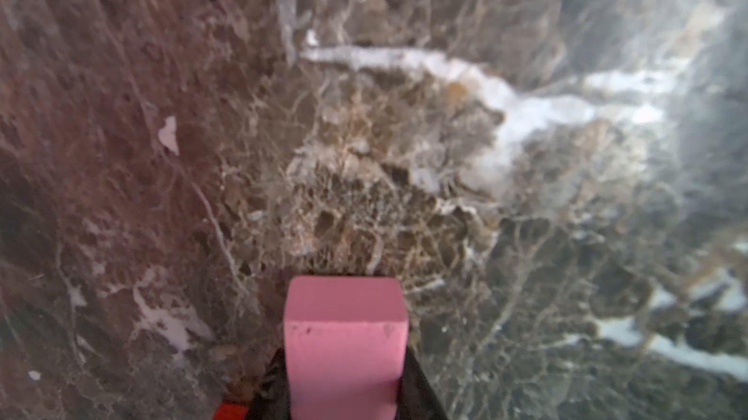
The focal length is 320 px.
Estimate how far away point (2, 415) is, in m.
0.156
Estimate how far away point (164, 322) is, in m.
0.108
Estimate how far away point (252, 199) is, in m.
0.083
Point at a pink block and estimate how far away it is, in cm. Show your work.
Position in the image: (344, 315)
Edges: (287, 376), (400, 376)
Span in pixels = 400 - 287 = 113 px
Actual span: about 2.7 cm
Distance = focal length * actual span / span in pixels = 320 * 2.7 / 113 = 7.6 cm
